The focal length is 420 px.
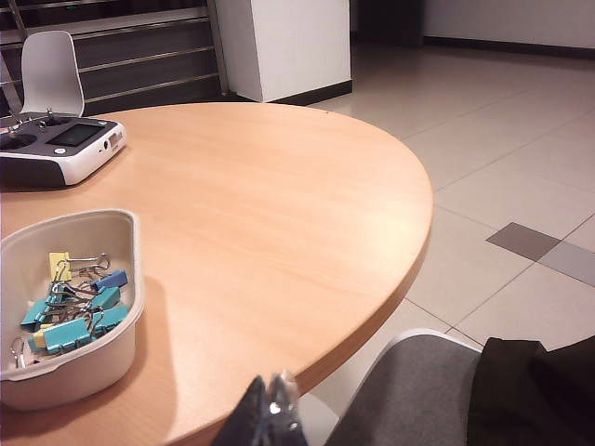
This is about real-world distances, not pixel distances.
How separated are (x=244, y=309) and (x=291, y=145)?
1.181ft

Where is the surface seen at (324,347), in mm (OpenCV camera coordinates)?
(15, 88, 297)

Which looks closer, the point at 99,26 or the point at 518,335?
the point at 518,335

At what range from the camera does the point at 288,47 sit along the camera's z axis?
3.327 metres

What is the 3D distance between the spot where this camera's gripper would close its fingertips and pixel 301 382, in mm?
200

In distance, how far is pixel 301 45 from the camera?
3.384m

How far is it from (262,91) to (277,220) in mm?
3064

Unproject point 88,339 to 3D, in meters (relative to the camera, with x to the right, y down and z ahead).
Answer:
(-0.146, 0.081, 0.291)

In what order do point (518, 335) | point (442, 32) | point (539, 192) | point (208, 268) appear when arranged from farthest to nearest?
1. point (442, 32)
2. point (539, 192)
3. point (518, 335)
4. point (208, 268)

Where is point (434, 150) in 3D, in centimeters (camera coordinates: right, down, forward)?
(79.9, -42.9, 256.9)

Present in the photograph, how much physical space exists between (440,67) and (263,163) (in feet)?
13.961

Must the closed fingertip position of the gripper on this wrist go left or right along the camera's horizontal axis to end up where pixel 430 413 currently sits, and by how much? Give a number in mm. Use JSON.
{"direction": "right", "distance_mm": 174}

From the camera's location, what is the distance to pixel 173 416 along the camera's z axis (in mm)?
258

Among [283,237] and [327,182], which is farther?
[327,182]

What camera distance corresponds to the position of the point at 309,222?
443 millimetres

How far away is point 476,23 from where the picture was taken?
445.5cm

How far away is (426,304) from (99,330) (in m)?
1.272

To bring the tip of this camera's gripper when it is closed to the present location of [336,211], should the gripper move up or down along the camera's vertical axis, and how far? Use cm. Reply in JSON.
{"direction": "up", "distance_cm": 4.8}

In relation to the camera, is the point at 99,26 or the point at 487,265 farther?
the point at 99,26

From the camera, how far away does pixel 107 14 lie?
115.93 inches

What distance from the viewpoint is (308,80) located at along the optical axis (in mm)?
3539

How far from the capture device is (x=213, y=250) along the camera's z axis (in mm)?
411

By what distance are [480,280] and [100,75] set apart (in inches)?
112.43

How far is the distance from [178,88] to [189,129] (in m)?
2.931

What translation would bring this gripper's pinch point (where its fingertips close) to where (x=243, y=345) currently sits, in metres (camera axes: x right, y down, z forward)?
(-0.034, 0.051, 0.208)

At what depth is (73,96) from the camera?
2.027m

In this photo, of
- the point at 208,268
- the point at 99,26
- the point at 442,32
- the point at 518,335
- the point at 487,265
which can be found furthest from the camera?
the point at 442,32
